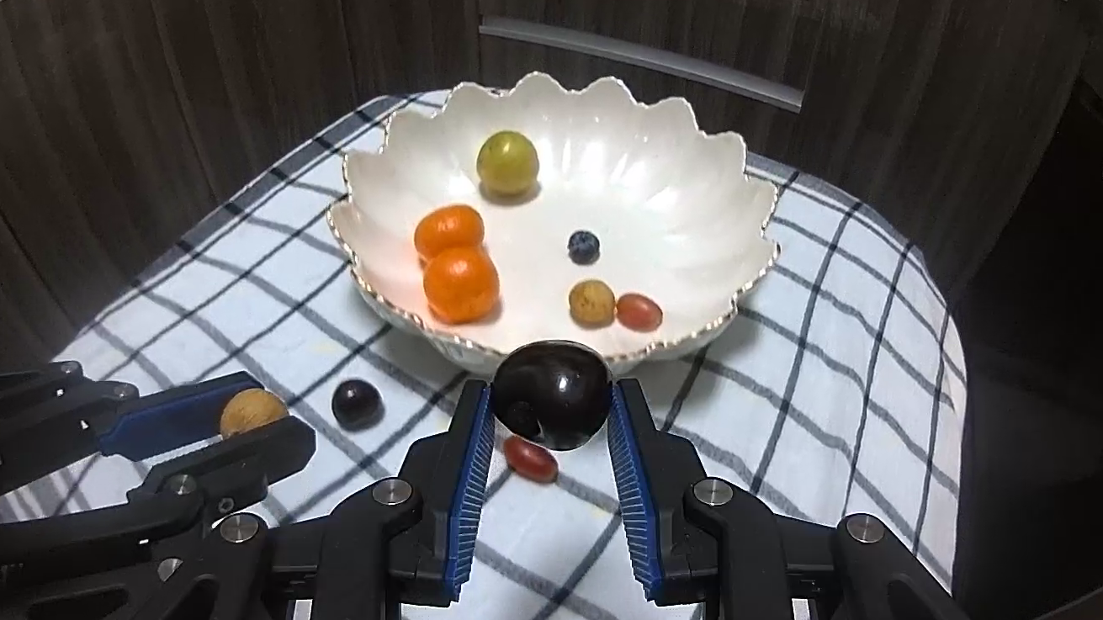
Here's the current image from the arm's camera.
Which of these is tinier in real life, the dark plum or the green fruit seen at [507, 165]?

dark plum

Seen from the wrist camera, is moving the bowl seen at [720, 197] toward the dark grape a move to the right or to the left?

left

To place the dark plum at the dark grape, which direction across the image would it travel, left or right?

left

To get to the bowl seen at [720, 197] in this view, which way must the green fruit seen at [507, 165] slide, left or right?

right

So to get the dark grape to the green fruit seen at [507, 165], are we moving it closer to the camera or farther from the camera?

farther

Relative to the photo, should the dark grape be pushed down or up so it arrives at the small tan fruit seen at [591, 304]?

up

